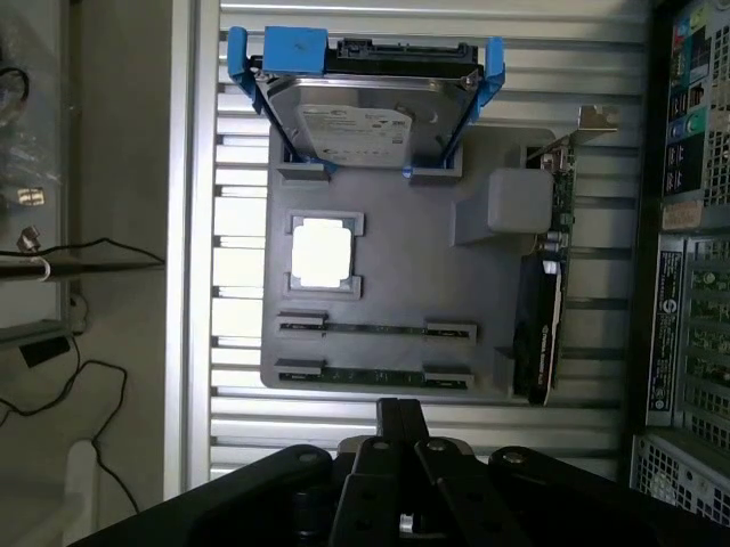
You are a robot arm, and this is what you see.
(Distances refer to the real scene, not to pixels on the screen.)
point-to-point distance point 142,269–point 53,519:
0.708 metres
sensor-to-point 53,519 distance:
1.188 metres
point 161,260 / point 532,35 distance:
1.091 metres
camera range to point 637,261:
0.329 metres
